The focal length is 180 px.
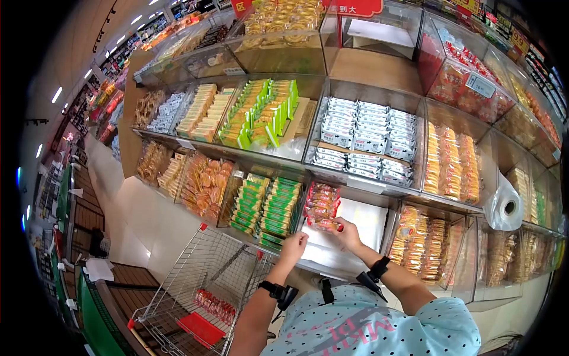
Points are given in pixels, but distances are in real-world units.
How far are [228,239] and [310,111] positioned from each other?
2.680ft

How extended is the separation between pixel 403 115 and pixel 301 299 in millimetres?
614

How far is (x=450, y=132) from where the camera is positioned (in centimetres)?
44.9

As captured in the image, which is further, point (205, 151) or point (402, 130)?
point (205, 151)

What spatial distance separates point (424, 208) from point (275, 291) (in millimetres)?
613

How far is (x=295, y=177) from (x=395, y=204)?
37.5 centimetres

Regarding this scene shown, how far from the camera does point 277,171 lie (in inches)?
28.02

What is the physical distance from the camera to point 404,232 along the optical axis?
0.518 metres

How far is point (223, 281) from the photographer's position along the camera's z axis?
0.861 meters

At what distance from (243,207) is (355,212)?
16.37 inches

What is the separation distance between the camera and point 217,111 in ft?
1.999

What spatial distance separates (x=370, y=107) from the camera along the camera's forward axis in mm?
513

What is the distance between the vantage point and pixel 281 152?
51.9 cm

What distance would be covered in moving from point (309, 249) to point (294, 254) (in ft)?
0.665

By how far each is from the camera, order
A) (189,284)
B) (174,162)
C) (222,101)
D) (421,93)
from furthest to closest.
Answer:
(174,162), (189,284), (222,101), (421,93)

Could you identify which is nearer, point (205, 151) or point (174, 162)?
point (205, 151)

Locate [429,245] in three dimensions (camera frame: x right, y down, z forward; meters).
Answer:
(0.496, 0.270, 0.507)

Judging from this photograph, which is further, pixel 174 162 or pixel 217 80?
pixel 174 162

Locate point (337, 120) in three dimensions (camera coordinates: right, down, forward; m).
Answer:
(0.119, -0.154, 0.511)

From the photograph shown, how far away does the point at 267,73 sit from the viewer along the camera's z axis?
0.584 metres

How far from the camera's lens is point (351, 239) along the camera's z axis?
454 mm

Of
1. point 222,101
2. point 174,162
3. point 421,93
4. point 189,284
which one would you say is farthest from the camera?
point 174,162

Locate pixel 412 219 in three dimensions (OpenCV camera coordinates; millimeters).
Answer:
(388, 155, 511)
